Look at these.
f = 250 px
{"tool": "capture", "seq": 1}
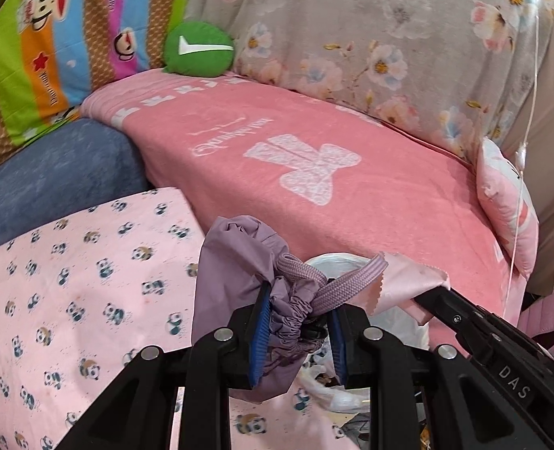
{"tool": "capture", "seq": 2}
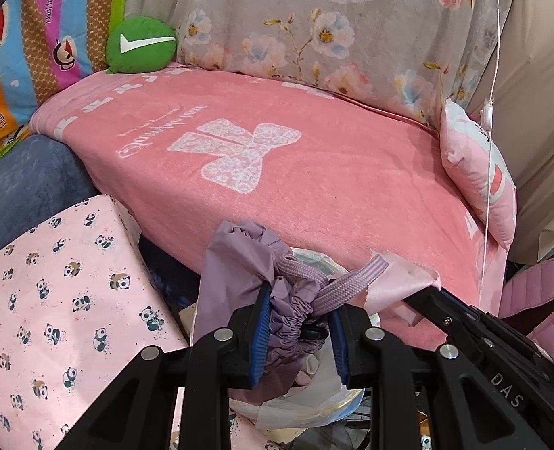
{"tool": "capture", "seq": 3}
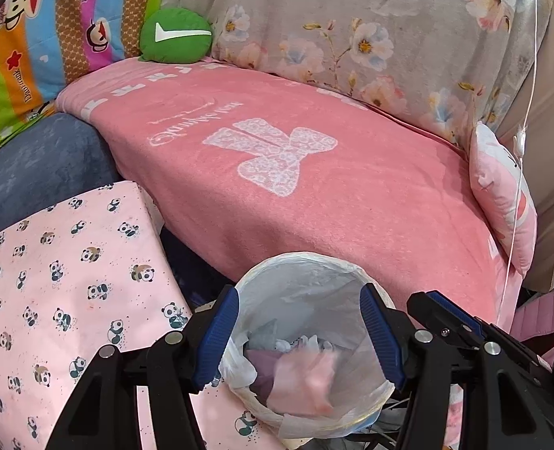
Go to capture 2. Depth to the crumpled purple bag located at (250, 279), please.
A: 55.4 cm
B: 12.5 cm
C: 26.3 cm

B

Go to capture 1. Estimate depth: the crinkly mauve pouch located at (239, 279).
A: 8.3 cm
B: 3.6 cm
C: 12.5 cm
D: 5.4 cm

C

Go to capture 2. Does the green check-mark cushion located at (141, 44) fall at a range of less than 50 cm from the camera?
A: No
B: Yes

A

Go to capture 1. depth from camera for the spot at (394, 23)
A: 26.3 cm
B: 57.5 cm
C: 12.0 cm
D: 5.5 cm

B

